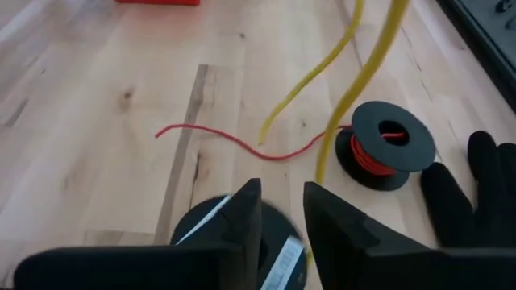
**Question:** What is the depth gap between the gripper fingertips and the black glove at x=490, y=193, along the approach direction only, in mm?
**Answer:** Approx. 87 mm

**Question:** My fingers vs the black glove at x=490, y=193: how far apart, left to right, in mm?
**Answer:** Right 176 mm

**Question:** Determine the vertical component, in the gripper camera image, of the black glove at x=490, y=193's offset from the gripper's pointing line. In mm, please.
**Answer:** Down 53 mm

